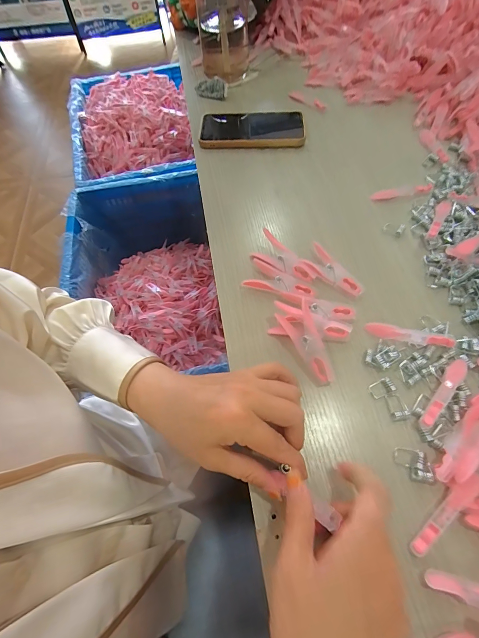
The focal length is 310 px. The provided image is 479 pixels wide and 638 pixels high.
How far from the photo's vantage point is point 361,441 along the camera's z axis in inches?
10.57

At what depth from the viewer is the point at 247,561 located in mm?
379

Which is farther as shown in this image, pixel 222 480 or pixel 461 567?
pixel 222 480

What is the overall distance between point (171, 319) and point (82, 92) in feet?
3.279

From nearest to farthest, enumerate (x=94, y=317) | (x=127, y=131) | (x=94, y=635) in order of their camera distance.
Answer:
(x=94, y=635), (x=94, y=317), (x=127, y=131)

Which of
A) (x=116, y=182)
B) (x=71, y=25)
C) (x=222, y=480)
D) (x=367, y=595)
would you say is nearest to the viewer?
(x=367, y=595)

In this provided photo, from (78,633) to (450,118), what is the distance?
0.684 meters

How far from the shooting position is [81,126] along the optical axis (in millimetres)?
1066

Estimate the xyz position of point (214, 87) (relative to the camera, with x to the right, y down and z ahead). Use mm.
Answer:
(-42, -386, 512)

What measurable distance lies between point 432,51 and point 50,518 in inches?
29.54

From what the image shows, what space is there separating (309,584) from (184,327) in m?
0.679

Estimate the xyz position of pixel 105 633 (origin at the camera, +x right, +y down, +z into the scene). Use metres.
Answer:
(-0.089, 0.209, 0.204)

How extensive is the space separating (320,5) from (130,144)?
2.143 feet

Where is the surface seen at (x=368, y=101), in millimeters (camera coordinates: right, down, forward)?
(211, -355, 501)

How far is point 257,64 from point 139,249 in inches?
27.41

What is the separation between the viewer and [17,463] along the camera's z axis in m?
0.185

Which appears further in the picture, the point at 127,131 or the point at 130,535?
the point at 127,131

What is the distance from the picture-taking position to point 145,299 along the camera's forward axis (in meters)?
0.856

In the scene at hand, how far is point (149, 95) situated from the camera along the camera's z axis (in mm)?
1112

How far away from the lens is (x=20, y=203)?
4.787 feet

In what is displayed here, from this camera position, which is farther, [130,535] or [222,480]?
[222,480]

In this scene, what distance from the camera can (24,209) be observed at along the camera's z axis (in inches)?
56.95

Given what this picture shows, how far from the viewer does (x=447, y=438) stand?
0.256 meters
